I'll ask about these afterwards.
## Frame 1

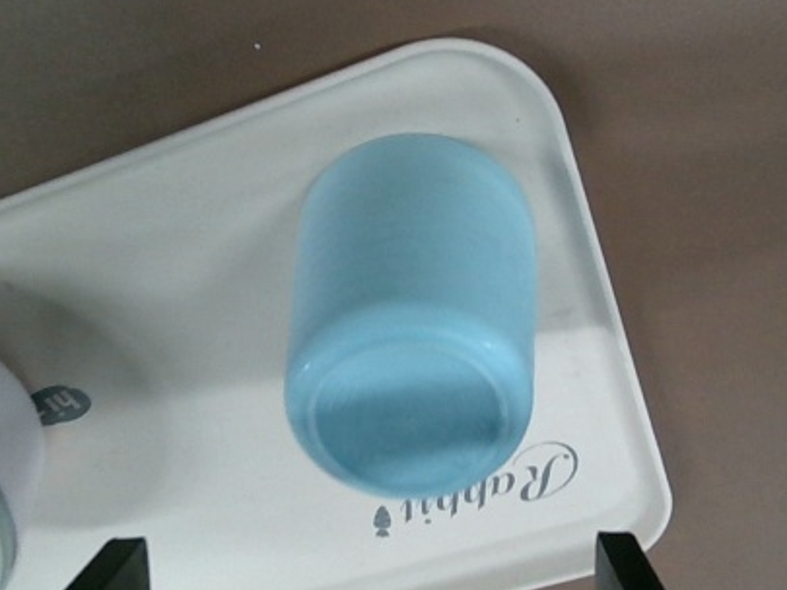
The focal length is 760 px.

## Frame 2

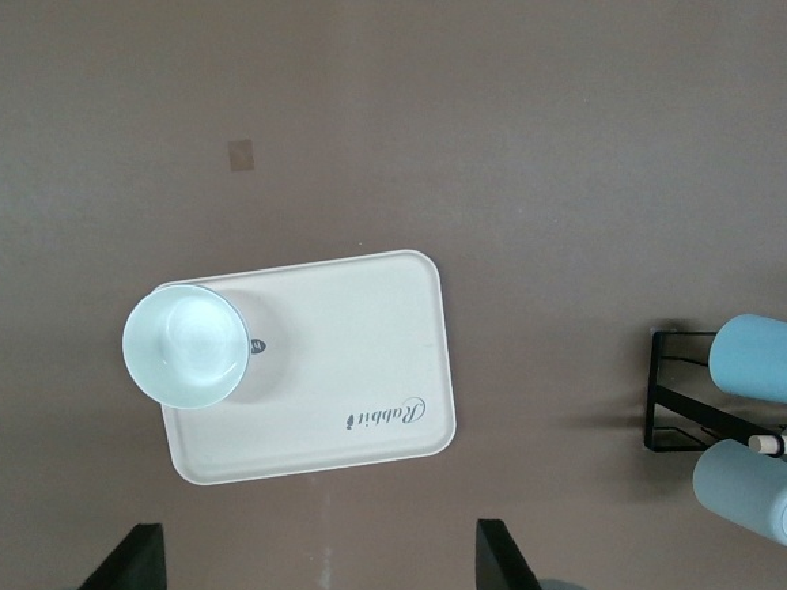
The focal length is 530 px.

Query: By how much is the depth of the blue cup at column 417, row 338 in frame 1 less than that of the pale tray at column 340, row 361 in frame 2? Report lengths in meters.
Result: 0.400 m
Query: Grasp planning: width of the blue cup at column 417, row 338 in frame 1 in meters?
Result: ~0.060 m
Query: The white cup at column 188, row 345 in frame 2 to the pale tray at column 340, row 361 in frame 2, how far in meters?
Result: ~0.157 m
